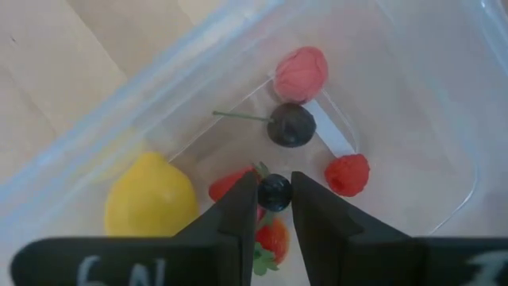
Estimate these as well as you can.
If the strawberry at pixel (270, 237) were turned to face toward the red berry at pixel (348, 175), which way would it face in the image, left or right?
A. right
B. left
A
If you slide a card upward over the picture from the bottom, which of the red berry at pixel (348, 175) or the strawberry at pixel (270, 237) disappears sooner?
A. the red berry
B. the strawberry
B
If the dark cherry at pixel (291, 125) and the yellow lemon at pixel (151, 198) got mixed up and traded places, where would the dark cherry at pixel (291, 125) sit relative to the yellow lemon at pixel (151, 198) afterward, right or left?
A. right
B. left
B
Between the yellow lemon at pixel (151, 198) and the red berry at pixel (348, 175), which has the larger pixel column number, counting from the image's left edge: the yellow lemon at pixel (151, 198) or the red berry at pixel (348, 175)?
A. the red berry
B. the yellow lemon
A
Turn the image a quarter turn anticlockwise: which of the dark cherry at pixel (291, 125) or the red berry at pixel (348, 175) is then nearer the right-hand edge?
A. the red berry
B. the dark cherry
A
